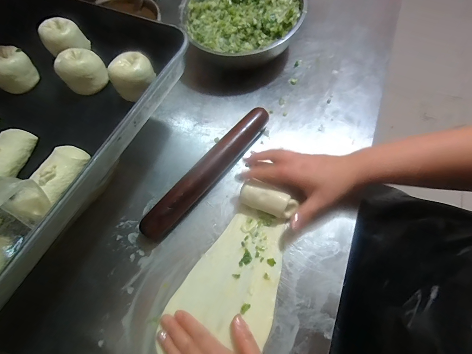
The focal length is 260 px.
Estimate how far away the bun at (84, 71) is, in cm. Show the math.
Edges: (54, 71), (107, 71)
Physical span ≈ 7.6 cm
Apparent span = 107 - 54 = 53 px
Depth = focal length × physical span / apparent span = 260 × 7.6 / 53 = 37.3 cm
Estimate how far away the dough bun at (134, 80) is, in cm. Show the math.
Edges: (115, 89), (147, 57)
Physical span ≈ 6.2 cm
Apparent span = √((147 - 115)² + (89 - 57)²) = 45 px
Depth = focal length × physical span / apparent span = 260 × 6.2 / 45 = 35.8 cm
